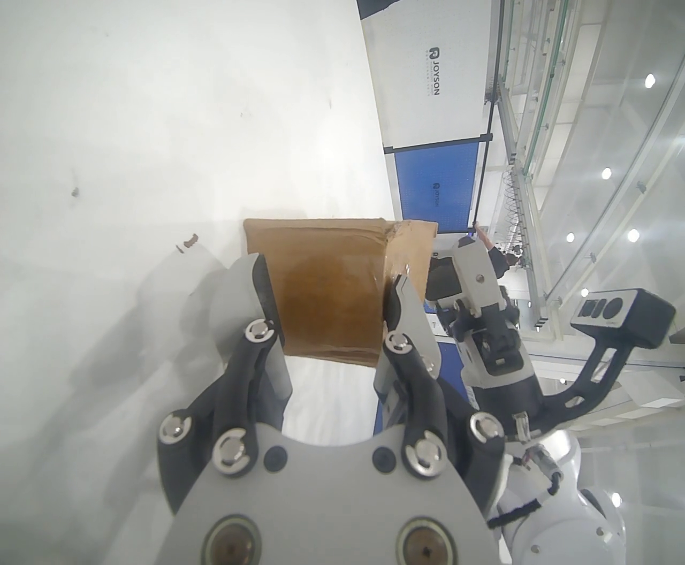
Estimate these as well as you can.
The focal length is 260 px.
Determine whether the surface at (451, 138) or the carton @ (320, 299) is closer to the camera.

carton @ (320, 299)

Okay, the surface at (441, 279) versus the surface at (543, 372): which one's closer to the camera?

surface at (441, 279)

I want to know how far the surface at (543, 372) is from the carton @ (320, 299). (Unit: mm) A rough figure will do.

7218

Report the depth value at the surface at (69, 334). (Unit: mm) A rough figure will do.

74

